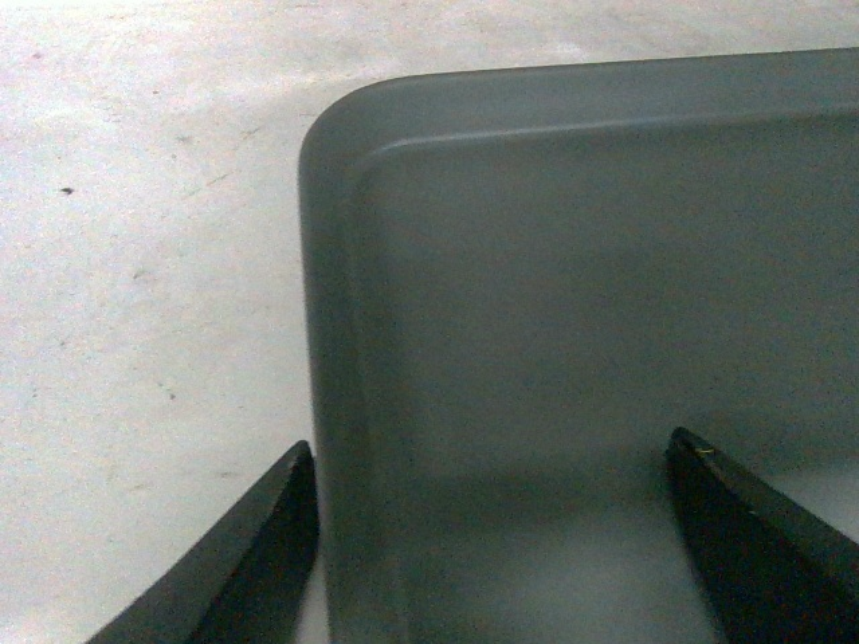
Laterally, the tray lies away from the gripper tips by 24 millimeters right.
Aligning the fingers with the tray, as seen in the wrist camera, takes a vertical move of 15 millimeters up.
Along the camera's viewing axis, the tray is 137 millimeters out.
